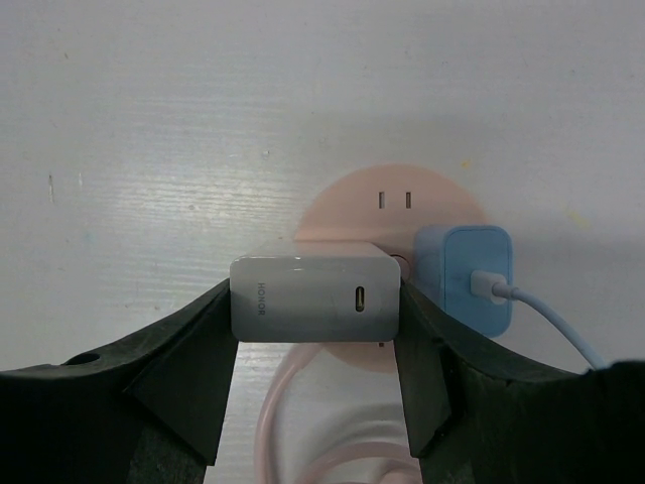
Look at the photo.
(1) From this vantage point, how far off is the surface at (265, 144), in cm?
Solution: 20.8 cm
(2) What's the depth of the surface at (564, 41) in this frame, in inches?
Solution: 8.3 in
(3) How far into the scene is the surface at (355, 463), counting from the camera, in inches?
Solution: 8.5 in
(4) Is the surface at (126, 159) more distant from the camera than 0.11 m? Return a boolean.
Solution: true
